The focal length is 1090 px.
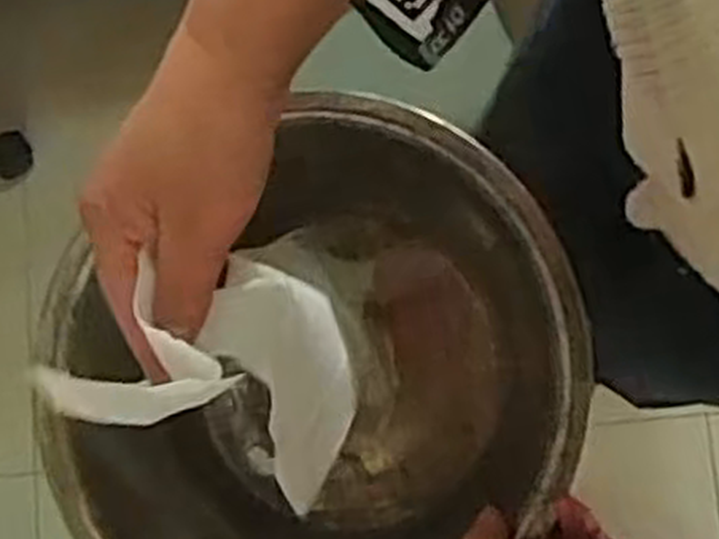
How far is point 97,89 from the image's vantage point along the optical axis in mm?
1459

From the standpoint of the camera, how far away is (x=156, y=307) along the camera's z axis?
39.6cm

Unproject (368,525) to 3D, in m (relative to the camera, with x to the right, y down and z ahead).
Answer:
(0.004, 0.130, 0.577)

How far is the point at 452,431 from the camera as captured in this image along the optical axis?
0.591m

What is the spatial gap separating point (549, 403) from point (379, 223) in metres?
0.131

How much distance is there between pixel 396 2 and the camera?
354 mm

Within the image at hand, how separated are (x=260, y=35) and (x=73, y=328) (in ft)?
0.701

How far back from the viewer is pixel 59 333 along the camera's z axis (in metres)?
0.520

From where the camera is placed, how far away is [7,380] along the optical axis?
137.0 cm

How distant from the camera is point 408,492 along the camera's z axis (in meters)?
0.585

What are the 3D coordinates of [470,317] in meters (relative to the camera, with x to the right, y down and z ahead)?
(0.059, 0.025, 0.594)

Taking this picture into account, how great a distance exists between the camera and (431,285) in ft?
1.946

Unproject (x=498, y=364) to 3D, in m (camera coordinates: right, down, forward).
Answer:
(0.074, 0.050, 0.592)

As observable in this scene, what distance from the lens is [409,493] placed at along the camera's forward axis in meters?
0.585
